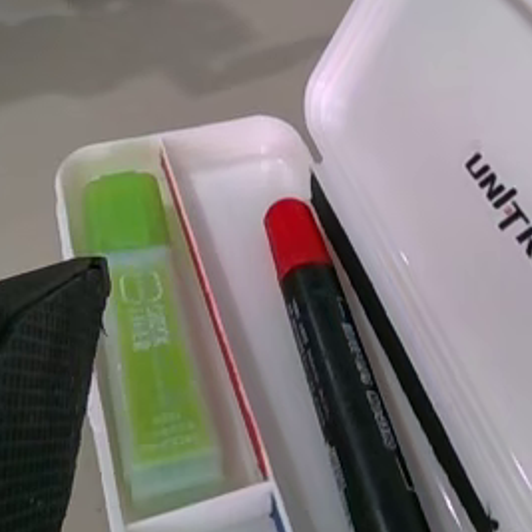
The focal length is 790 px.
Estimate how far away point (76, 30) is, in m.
0.37
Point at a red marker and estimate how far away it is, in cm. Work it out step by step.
Location: (345, 423)
Opposite edges: (316, 405), (377, 387)
Size in the image = sqrt((377 - 316)^2 + (405 - 387)^2) = 64 px
True size: about 1.8 cm
Distance from the camera = focal length * true size / size in the image = 790 * 1.8 / 64 = 22.2 cm
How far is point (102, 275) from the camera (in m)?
0.10
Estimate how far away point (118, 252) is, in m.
0.25
